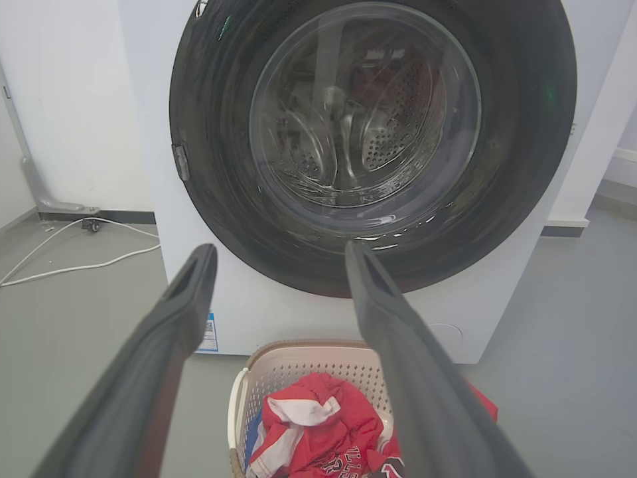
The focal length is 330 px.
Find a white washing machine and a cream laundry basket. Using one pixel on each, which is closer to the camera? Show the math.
White washing machine: at (353, 120), depth ~ 47.9 cm
Cream laundry basket: at (285, 360), depth ~ 55.1 cm
Comparison: 47.9 < 55.1
Closer: white washing machine
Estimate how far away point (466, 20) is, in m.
0.35
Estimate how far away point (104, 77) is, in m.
0.94
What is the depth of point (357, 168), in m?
0.51
